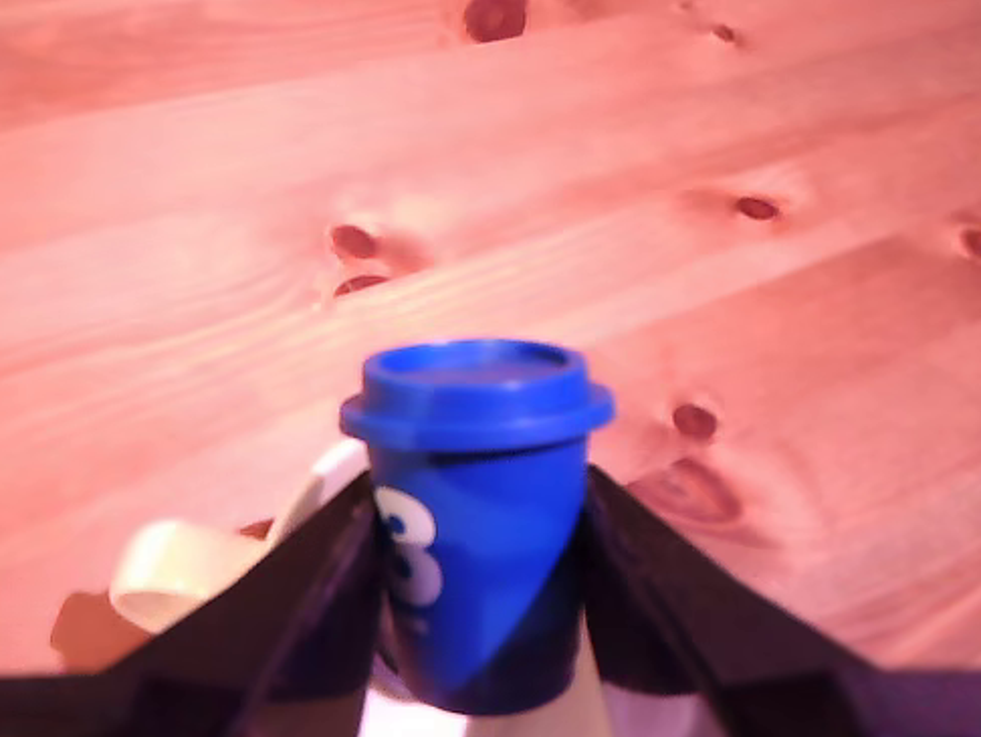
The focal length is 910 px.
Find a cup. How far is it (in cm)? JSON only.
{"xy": [471, 427], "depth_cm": 10.2}
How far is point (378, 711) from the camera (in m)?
0.235
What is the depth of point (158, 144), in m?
0.314
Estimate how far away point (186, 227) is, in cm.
30.0
